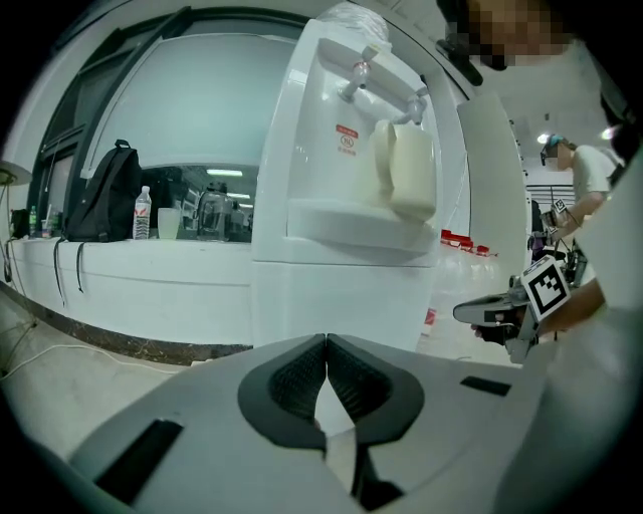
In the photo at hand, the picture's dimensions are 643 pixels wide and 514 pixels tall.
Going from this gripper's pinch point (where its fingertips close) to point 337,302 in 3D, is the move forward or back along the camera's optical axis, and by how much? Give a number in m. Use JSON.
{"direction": "forward", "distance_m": 0.048}

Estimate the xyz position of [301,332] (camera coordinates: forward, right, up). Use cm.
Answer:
(14.7, -2.3, -7.7)

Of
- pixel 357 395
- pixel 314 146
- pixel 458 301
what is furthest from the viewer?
pixel 458 301

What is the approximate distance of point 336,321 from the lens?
0.161 metres

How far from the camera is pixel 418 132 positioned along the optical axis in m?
0.111

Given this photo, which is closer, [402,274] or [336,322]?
[336,322]

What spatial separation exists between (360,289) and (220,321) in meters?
0.405

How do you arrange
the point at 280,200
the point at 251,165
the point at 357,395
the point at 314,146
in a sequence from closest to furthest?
1. the point at 357,395
2. the point at 280,200
3. the point at 314,146
4. the point at 251,165

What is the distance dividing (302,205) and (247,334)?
427mm

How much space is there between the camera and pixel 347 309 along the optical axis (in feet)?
0.540

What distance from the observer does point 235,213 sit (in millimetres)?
725

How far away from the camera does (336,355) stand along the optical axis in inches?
3.61

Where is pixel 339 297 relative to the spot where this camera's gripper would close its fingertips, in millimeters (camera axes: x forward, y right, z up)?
(49, 8, 11)

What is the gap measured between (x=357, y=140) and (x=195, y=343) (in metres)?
0.610

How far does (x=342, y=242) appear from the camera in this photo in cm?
14.5

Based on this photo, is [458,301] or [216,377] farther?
[458,301]

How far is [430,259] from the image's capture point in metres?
0.222

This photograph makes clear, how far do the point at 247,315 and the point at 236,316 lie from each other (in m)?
0.031

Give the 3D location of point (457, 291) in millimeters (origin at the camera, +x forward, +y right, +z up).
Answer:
(391, 431, -108)

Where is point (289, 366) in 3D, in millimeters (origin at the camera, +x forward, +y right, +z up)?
(66, -17, -55)

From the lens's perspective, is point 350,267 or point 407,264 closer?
point 350,267

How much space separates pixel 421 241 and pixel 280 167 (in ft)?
0.597

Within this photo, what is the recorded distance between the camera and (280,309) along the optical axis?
13.6 centimetres

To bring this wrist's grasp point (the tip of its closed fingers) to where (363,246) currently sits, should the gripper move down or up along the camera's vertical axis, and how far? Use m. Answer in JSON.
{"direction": "up", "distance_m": 0.066}

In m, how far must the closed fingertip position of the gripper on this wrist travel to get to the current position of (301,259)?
0.065

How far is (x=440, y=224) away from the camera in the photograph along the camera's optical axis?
23.2 cm

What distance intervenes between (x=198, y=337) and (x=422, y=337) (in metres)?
0.697
